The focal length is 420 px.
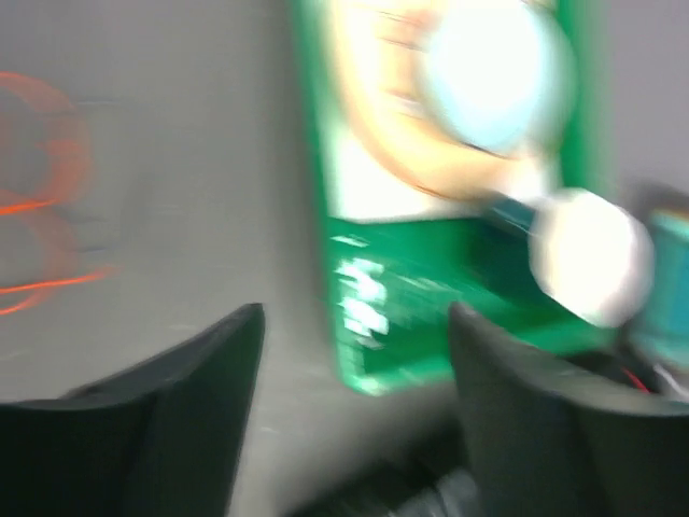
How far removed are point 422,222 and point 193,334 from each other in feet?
0.690

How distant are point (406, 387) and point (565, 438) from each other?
0.326 m

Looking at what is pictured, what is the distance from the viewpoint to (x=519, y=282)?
30.4cm

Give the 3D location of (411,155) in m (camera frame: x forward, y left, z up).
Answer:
(0.331, -0.049, 0.081)

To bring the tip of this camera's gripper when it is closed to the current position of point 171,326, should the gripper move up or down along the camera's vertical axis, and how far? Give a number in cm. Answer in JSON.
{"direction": "down", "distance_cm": 3.1}

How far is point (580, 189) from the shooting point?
36.2cm

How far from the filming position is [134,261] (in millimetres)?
297

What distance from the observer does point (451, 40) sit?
289 mm

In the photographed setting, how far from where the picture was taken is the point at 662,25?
476 millimetres

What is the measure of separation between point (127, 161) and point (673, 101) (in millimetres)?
580

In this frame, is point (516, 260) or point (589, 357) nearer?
point (516, 260)

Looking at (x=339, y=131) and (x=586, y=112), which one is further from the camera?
(x=586, y=112)

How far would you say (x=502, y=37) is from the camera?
1.015ft

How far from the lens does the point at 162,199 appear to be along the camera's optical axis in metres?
0.301

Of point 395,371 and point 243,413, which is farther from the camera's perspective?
point 395,371

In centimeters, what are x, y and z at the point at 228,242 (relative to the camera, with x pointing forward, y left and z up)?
(31.9, 9.2, 1.2)

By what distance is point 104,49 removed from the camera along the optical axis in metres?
0.285

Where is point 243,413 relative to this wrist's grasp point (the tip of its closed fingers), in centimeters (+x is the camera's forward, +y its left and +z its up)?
(-2.6, 3.2, -2.6)

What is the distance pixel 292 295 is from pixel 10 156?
210 millimetres

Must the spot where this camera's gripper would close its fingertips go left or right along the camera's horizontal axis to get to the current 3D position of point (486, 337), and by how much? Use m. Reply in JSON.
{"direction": "right", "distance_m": 0.033}

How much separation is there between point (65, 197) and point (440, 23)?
27.9 centimetres

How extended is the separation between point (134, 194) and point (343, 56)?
0.593 feet

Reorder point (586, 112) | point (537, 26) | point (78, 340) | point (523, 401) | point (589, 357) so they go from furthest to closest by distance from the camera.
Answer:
point (589, 357)
point (586, 112)
point (537, 26)
point (78, 340)
point (523, 401)

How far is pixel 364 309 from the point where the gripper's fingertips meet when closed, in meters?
0.209

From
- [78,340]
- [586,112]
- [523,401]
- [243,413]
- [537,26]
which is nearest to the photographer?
[523,401]

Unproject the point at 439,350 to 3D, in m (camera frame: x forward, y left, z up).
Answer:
(0.327, -0.070, -0.071)

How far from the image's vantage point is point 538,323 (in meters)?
0.368
